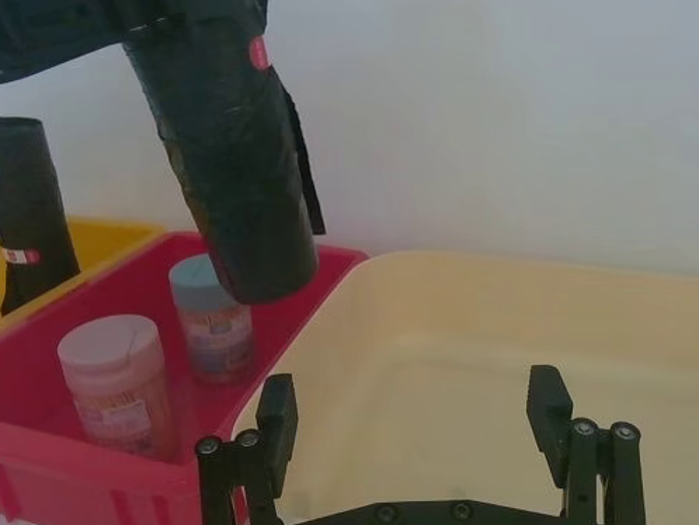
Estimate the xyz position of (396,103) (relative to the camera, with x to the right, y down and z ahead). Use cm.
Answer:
(3.4, -11.3, 39.6)

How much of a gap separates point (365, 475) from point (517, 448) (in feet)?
0.303

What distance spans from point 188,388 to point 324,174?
0.622ft

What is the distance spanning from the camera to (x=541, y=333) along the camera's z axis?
38.6 centimetres

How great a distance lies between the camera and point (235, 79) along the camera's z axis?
6.91 inches

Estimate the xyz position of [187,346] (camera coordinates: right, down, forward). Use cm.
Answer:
(-11.0, 5.7, 38.4)

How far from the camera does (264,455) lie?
144 mm

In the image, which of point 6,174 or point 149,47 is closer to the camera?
point 149,47

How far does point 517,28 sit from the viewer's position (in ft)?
1.127

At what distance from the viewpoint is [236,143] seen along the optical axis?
18.4cm

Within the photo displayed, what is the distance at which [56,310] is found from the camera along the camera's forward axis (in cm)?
36.3

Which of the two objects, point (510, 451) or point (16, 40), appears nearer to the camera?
point (16, 40)

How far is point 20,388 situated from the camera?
0.341 metres

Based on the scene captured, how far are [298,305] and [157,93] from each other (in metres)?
0.285

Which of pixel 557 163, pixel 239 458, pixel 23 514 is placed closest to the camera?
pixel 239 458

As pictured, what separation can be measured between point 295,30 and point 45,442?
1.005ft

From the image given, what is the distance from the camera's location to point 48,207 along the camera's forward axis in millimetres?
418

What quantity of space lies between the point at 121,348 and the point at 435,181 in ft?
0.783

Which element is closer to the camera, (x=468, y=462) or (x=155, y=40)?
(x=155, y=40)

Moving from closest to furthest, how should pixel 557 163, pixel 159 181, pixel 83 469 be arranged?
pixel 83 469 < pixel 557 163 < pixel 159 181

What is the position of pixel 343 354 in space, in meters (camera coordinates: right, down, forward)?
(-0.004, 0.061, 0.368)

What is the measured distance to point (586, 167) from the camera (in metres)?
0.358

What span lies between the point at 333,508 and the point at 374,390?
0.099 m
